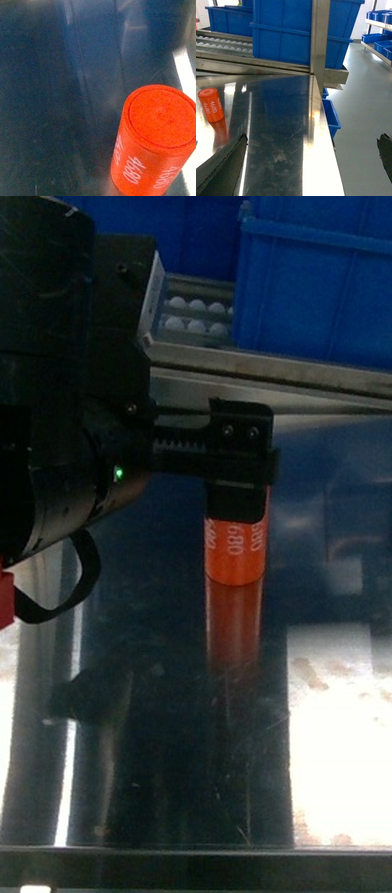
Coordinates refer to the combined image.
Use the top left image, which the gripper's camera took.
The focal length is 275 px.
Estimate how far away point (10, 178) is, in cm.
21.8
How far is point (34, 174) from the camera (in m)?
0.221
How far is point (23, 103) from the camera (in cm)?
27.5
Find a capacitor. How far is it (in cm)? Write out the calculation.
Pixel: (157, 142)
Endpoints: (120, 121), (183, 164)
Size in the image = √((183 - 120)² + (164 - 121)²) = 76 px
Physical size ≈ 4.2 cm
Depth = focal length × physical size / size in the image = 275 × 4.2 / 76 = 15.2 cm
